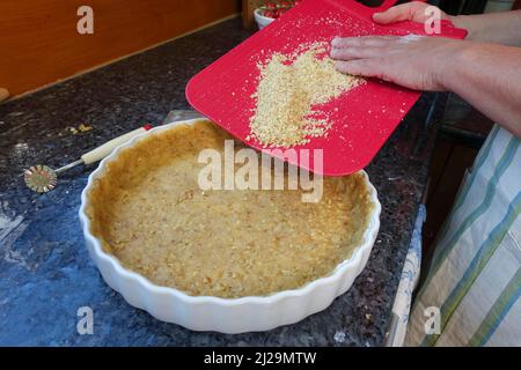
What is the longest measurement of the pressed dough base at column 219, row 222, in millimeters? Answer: I'd put the pressed dough base at column 219, row 222 at 269 mm.
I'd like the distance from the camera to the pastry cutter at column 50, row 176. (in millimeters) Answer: Somewhere near 629 mm.
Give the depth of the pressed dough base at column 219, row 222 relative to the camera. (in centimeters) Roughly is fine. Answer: Roughly 57 cm.
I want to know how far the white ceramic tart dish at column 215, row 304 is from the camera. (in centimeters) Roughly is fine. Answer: Close to 46 cm.
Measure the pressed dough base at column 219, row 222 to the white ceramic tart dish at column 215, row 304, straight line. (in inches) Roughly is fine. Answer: Around 5 in.
